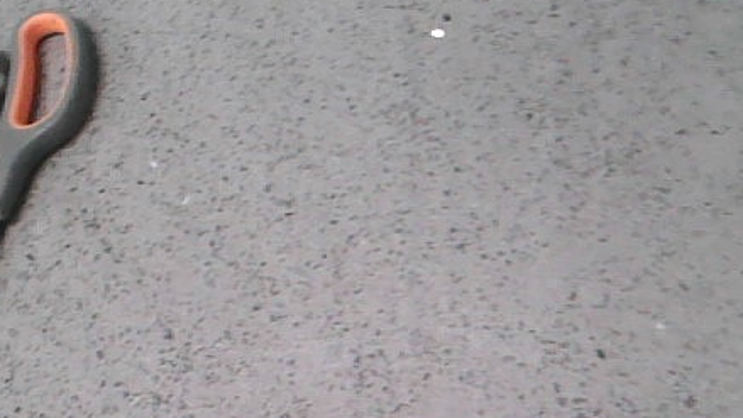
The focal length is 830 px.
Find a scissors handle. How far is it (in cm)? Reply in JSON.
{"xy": [27, 141], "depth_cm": 32.4}
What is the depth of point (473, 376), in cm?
25.3
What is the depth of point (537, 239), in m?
0.270
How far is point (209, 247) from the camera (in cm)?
29.6
